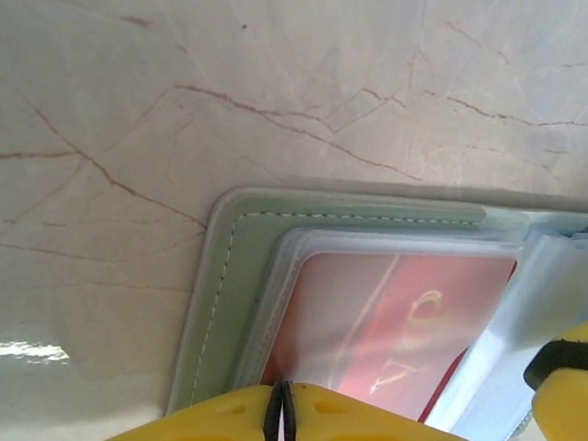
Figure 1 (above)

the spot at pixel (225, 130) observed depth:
6 centimetres
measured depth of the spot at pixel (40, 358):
7 centimetres
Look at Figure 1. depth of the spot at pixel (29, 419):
8 centimetres
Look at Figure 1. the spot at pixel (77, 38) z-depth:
5 centimetres
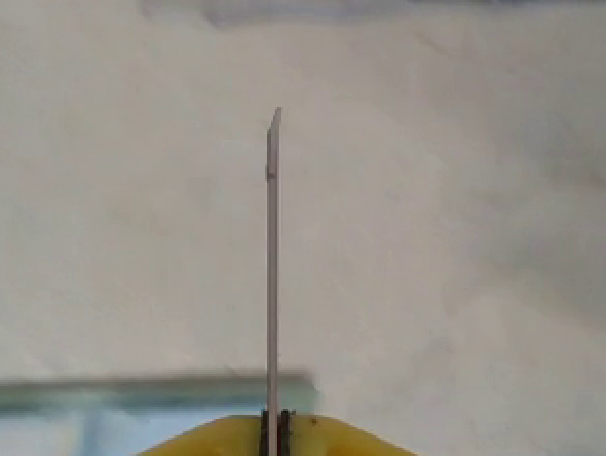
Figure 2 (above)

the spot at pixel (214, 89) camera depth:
23 centimetres
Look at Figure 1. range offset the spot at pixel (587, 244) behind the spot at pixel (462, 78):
5 centimetres
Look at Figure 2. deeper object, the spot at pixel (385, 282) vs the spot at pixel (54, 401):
the spot at pixel (385, 282)
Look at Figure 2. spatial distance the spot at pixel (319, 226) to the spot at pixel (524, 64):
10 centimetres
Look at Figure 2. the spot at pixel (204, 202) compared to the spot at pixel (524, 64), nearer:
the spot at pixel (204, 202)
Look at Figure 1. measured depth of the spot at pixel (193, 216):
7 centimetres
